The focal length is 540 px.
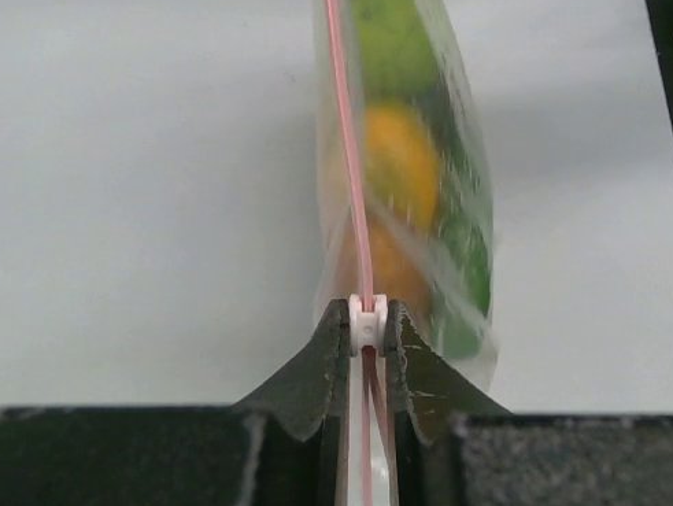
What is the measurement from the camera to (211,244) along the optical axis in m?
0.425

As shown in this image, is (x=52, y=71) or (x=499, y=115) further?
(x=52, y=71)

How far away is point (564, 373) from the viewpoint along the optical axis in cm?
35.8

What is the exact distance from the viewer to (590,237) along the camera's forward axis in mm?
377

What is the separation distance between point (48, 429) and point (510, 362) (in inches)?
14.33

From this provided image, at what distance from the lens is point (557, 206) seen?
1.267 ft

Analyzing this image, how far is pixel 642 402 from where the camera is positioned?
1.132 ft

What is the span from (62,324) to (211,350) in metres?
0.124

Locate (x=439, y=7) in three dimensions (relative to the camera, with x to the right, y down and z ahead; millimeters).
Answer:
(86, -207, 442)

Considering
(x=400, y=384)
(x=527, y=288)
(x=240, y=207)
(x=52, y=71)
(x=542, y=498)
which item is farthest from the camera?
(x=52, y=71)

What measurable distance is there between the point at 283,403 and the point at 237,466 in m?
0.049

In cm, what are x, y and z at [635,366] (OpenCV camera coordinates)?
(20.5, 7.8, 35.1)

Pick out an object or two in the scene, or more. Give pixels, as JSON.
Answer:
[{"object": "food", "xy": [400, 159]}, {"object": "pink zipper", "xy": [346, 125]}]

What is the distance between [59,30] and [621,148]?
49.7 cm

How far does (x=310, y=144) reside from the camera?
0.432m

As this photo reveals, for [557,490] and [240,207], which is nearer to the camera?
[557,490]

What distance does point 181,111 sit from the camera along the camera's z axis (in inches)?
18.08

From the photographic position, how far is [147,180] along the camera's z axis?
44.8cm
